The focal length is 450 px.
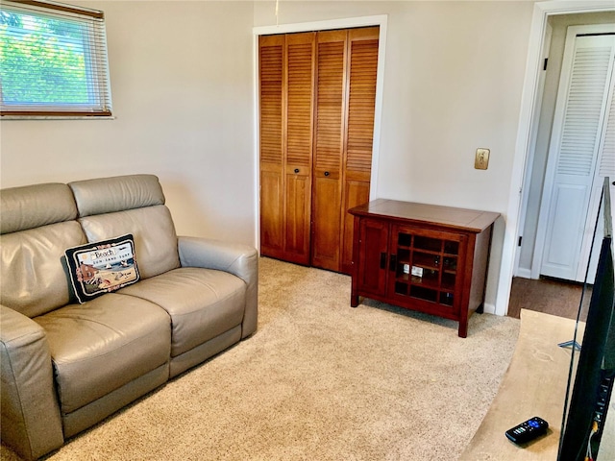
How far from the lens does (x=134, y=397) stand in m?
2.13

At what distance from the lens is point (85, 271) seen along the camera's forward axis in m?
2.31

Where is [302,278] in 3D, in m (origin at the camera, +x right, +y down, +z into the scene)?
(-0.05, 0.41, 3.89)

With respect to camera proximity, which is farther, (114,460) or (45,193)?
(45,193)

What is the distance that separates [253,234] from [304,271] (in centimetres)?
67

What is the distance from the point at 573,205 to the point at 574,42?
128cm

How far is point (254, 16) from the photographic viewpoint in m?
3.93

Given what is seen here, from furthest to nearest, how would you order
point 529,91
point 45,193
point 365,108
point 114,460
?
1. point 365,108
2. point 529,91
3. point 45,193
4. point 114,460

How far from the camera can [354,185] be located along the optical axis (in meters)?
3.77

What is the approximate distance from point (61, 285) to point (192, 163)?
5.18 feet

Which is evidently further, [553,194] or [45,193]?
[553,194]

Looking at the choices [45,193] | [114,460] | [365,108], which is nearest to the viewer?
[114,460]

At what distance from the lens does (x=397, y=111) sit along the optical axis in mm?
3395

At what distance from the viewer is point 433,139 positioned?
3.29 meters

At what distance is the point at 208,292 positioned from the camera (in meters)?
2.44

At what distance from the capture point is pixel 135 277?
2.57 m

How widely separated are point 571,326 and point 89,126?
2.85m

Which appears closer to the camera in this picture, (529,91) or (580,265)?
(529,91)

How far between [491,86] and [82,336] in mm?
2822

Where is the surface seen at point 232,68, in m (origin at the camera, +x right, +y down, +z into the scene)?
(-0.64, -1.36, 3.82)

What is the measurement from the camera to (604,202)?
1.24 m

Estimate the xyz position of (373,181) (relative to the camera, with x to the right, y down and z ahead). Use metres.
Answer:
(0.53, -0.40, 3.62)

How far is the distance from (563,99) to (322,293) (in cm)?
249
